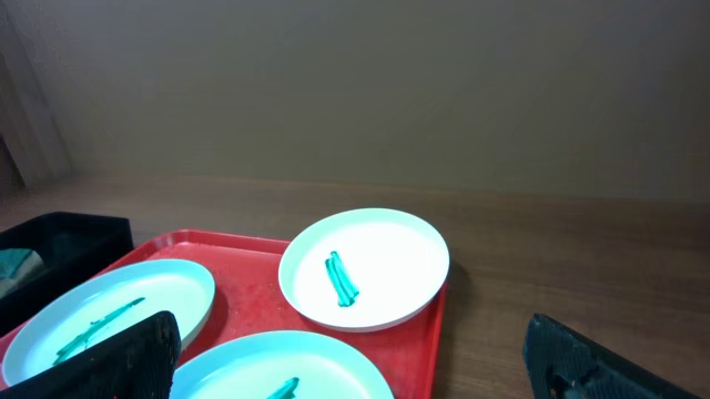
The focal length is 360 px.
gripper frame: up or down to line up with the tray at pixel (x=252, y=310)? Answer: Down.
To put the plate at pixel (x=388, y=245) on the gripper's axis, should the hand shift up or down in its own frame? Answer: Down.
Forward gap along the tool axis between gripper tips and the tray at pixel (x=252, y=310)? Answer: About 220 millimeters.
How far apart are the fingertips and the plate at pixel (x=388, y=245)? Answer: About 339 millimeters.
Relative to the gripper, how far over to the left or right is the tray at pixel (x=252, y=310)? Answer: Left: 105 millimeters.
